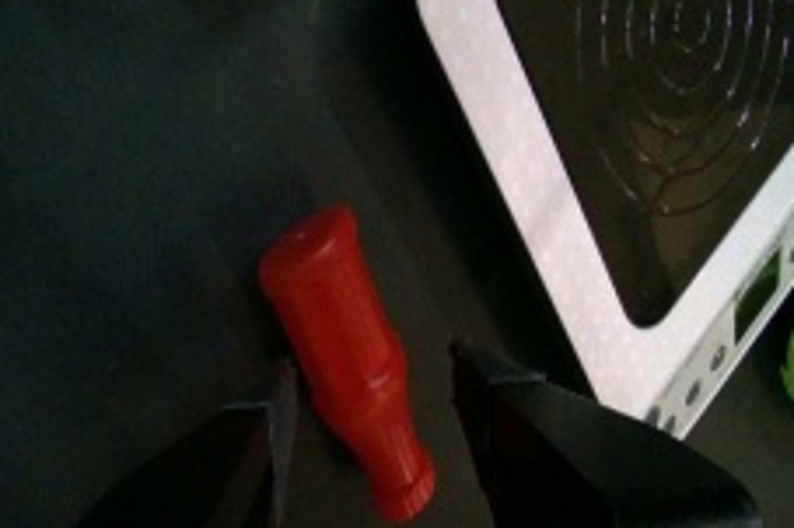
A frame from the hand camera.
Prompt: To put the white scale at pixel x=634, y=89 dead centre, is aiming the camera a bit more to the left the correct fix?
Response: No

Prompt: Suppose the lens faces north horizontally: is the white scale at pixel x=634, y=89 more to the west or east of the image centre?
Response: East

